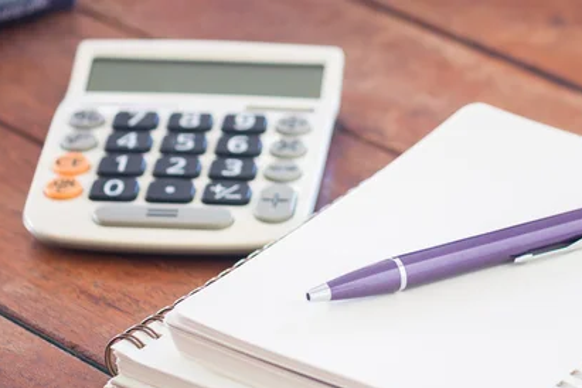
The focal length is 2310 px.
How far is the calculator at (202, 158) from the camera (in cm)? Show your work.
Edge pixels: (42, 146), (329, 146)
True span ≈ 11.4 cm
Span in the image = 329 − 42 = 287 px
Distance = focal length × true span / span in the image = 2310 × 11.4 / 287 = 91.8 cm
